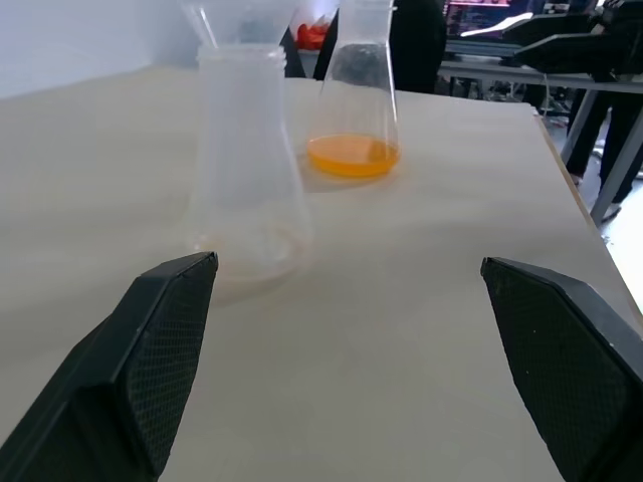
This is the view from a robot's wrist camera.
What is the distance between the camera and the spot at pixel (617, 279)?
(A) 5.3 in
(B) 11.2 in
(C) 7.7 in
B
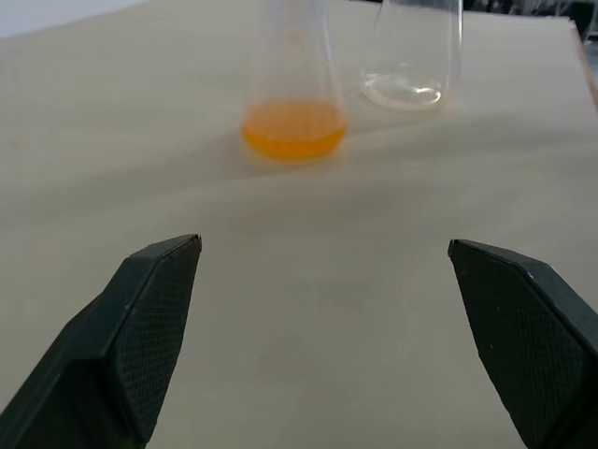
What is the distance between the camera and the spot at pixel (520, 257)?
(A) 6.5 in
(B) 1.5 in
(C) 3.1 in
C
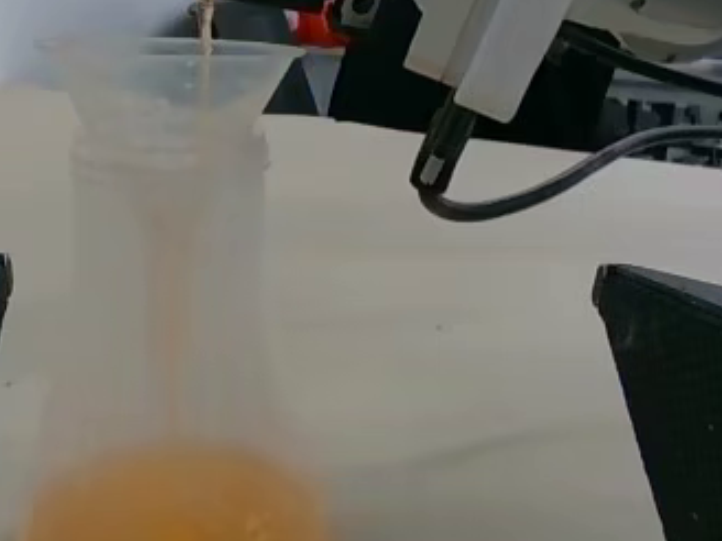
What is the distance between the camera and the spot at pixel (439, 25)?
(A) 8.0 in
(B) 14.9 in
A
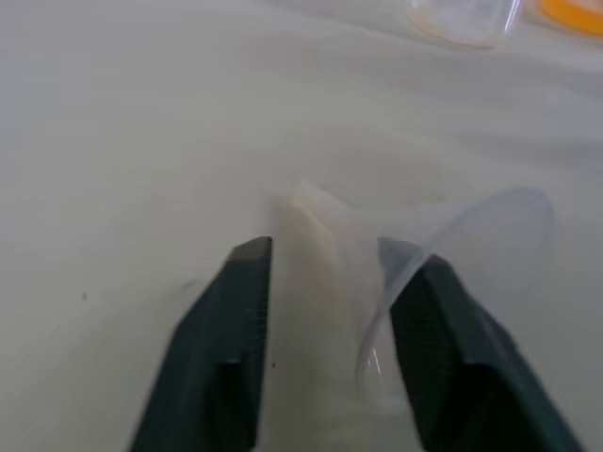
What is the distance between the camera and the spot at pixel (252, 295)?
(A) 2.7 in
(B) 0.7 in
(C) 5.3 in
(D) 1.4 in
A
